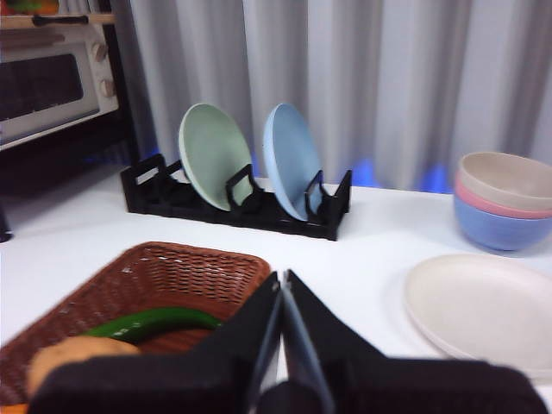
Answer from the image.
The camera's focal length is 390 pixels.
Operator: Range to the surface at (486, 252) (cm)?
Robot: 58.5 cm or so.
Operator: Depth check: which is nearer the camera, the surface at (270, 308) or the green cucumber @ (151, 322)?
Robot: Pretty sure it's the surface at (270, 308).
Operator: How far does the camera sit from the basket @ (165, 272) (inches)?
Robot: About 19.8 in.
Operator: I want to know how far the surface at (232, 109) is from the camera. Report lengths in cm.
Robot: Looks like 86.1 cm.
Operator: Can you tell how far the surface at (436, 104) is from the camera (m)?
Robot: Close to 0.737 m.
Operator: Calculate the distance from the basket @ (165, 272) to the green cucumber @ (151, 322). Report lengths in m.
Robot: It's about 0.099 m.
